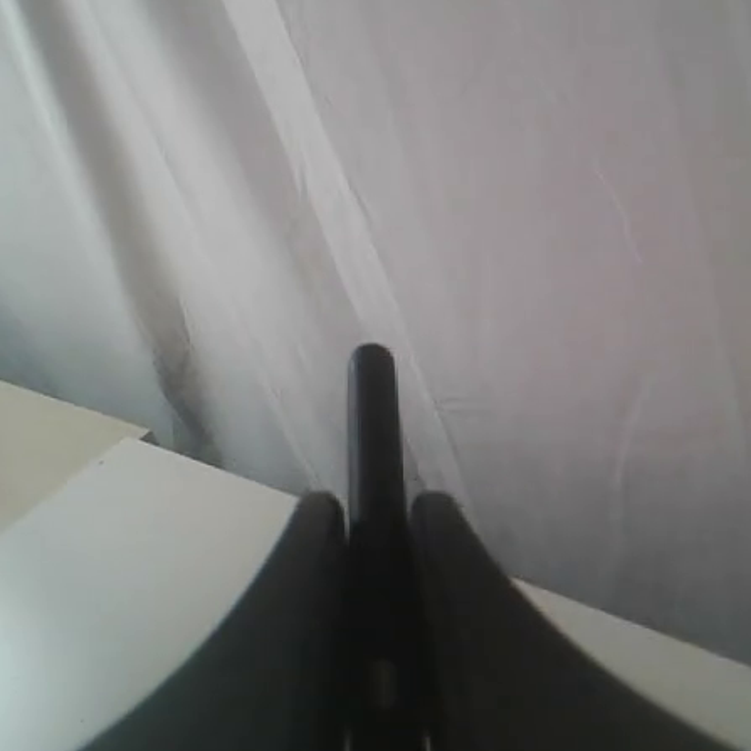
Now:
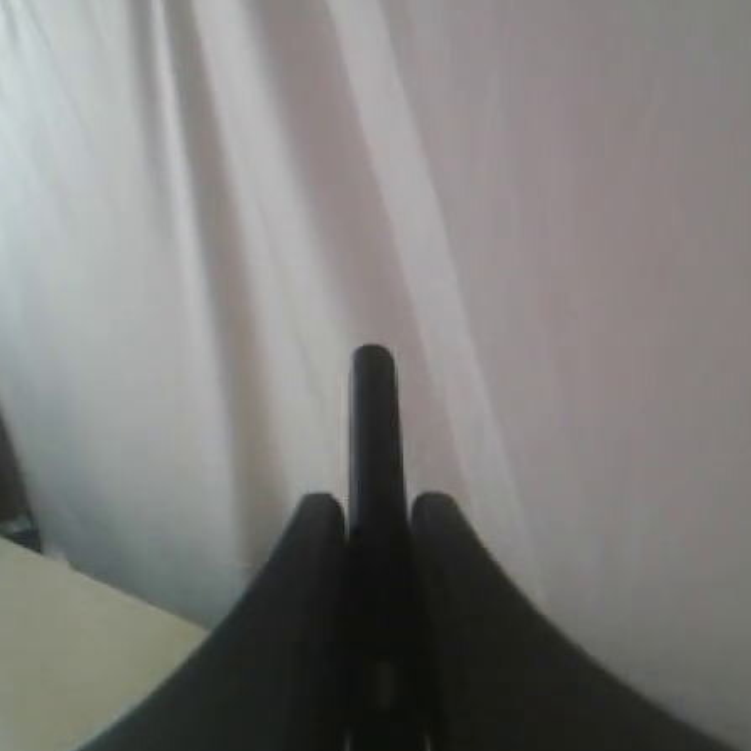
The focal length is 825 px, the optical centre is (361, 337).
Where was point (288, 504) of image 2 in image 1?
[180, 301]
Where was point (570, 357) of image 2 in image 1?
[423, 139]
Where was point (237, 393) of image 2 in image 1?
[113, 193]
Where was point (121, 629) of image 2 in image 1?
[37, 429]
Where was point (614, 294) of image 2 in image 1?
[459, 71]
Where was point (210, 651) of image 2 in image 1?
on the gripper
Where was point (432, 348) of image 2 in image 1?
[294, 137]
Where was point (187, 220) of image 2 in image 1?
[25, 4]
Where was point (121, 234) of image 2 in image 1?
out of view
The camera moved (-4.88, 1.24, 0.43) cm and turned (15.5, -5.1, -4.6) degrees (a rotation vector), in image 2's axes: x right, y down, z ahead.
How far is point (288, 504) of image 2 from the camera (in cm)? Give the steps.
Match in image 1: (180, 301)
Lens distortion: small
With the camera's turn undone = (180, 301) rotated by (-15.5, 5.1, 4.6) degrees = (247, 514)
Disparity in x = 247 - 288 = -41 px
Pixels from centre = 247 - 361 = -114 px
Depth = (focal length * move right - pixels from centre * move ahead) / disparity = (825 * (-4.88) - (-114) * 0.43) / (-41) = (-4026 - (-49.02)) / (-41) = -3976.98 / (-41) = 97.0 cm
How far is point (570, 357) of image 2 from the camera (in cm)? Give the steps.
Match in image 1: (423, 139)
Lens distortion: small
With the camera's turn undone = (423, 139) rotated by (-15.5, 5.1, 4.6) degrees = (502, 373)
Disparity in x = 502 - 570 = -68 px
Pixels from centre = 502 - 361 = 141 px
Depth = (focal length * move right - pixels from centre * move ahead) / disparity = (825 * (-4.88) - 141 * 0.43) / (-68) = (-4026 - 60.63) / (-68) = -4086.63 / (-68) = 60.1 cm
